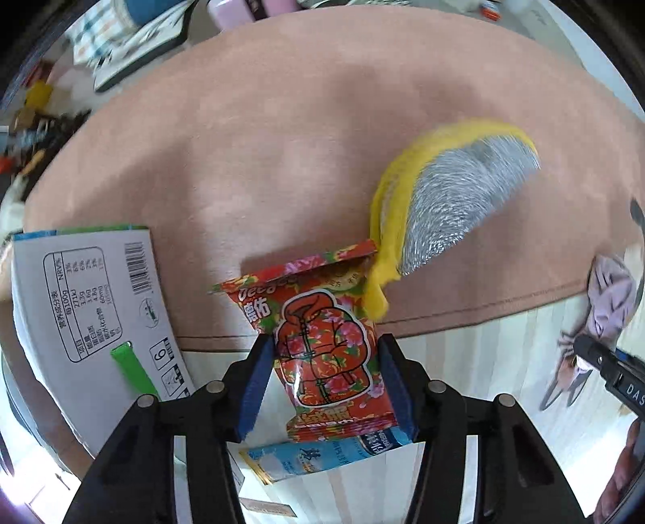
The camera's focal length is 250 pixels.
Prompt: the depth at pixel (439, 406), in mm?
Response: About 64 millimetres.

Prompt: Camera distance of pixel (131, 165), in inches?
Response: About 4.9 inches.

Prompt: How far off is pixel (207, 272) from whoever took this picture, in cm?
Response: About 13.3 centimetres.

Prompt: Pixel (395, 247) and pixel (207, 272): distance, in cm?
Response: About 10.5 centimetres.

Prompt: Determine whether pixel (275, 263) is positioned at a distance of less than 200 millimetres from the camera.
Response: Yes.

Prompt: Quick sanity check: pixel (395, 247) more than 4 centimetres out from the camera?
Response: Yes.

